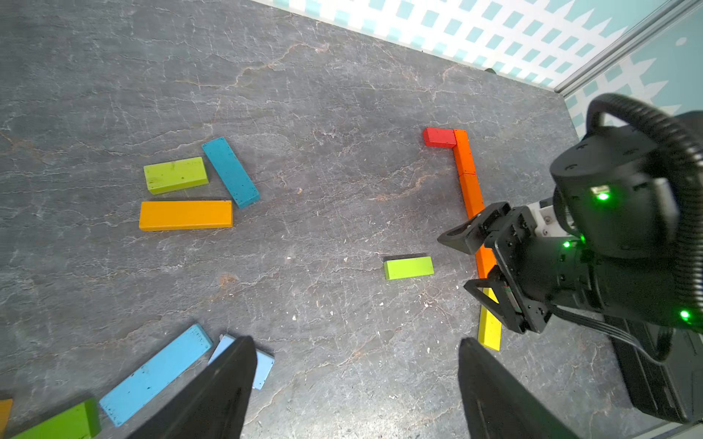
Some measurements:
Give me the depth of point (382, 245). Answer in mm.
365 mm
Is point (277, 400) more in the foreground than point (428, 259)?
yep
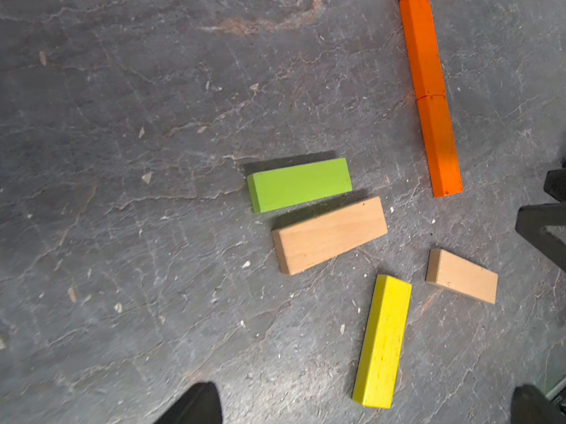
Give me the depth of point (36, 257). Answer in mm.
208 mm
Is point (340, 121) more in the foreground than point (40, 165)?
nope
